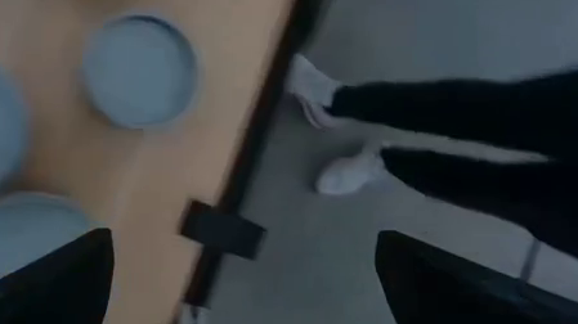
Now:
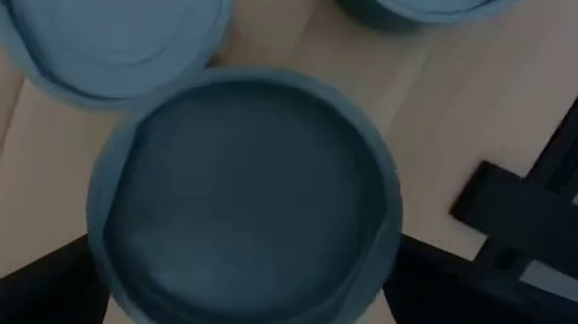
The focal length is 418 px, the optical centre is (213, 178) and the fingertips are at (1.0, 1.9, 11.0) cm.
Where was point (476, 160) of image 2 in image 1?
[187, 197]
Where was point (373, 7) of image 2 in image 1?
[110, 121]
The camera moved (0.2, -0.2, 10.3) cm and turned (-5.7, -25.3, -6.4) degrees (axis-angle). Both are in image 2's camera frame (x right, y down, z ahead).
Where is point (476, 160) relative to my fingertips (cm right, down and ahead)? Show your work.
Match in image 1: (187, 197)
Lens distortion: small
Corrected for the turn = (187, 197) rotated by (5.7, 25.3, 6.4) degrees = (380, 162)
Parallax in x = 380 - 476 = -96 px
Pixels from centre = 380 - 213 = 167 px
Depth = (focal length * move right - pixels from centre * move ahead) / parallax = (418 * 0.2 - 167 * 10.3) / (-96) = (83.6 - 1720.1) / (-96) = -1636.5 / (-96) = 17.0 cm
Right of the camera ~ 10.8 cm
Down from the camera ~ -0.8 cm
From the fingertips = (right, down, depth) - fingertips = (10.8, -0.8, 17.0) - (1.0, 1.9, 11.0) = (9.8, -2.7, 6.0) cm
Would closing now pinch that exact spot? no
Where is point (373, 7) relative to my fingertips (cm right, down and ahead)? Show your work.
Match in image 1: (110, 121)
Lens distortion: small
Corrected for the turn = (110, 121) rotated by (5.7, 25.3, 6.4) degrees = (307, 77)
Parallax in y = 77 - 7 = 70 px
Pixels from centre = 77 - 178 = -101 px
Depth = (focal length * move down - pixels from centre * move ahead) / parallax = (418 * (-0.2) - (-101) * 10.3) / 70 = (-83.6 - (-1040.3)) / 70 = 956.7 / 70 = 13.7 cm
Right of the camera = (x - centre x) * depth / focal length = (373 - 213) * 13.7 / 418 = 5.2 cm
Down from the camera = (y - centre y) * depth / focal length = (7 - 178) * 13.7 / 418 = -5.6 cm
From the fingertips = (right, down, depth) - fingertips = (5.2, -5.6, 13.7) - (1.0, 1.9, 11.0) = (4.2, -7.5, 2.7) cm
Would closing now pinch that exact spot? no
